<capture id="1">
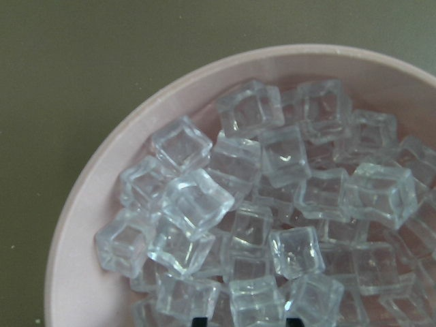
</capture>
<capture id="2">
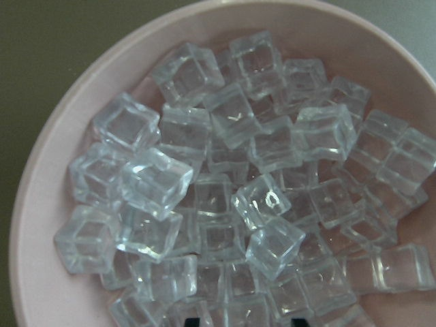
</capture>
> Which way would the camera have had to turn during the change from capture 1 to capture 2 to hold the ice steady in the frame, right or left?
Left
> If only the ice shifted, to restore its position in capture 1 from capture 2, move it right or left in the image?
Right
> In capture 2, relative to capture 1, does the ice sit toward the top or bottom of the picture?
Bottom
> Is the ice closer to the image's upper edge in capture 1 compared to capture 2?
Yes
